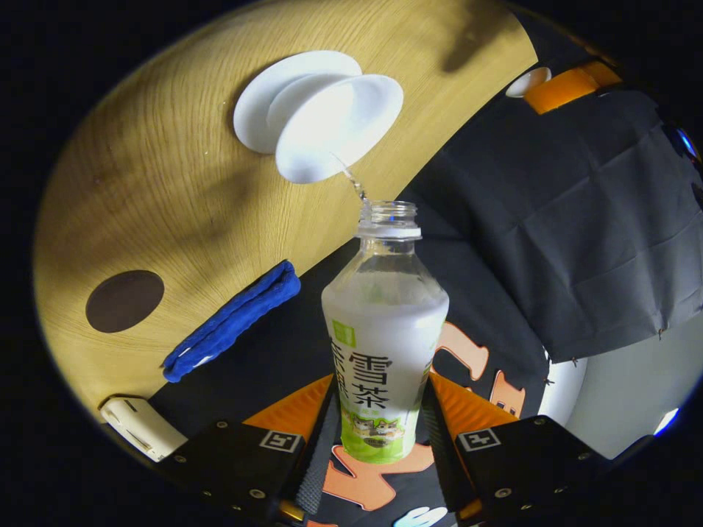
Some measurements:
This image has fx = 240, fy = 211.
Between point 387,249 and point 234,223, how far is it? (Unit: inches) Just the number.
5.2
Which would the camera see as farther away: point 515,188 or point 210,240?
point 515,188
What distance is point 453,402 from the camera at? (Unit: inches) Just the number.
3.4
what is distance of point 387,249 to the camera
(Unit: inches) Just the number.
3.7
Estimate the real-world distance between point 210,240 and point 515,188. (Unit: inches) Just the number.
36.5
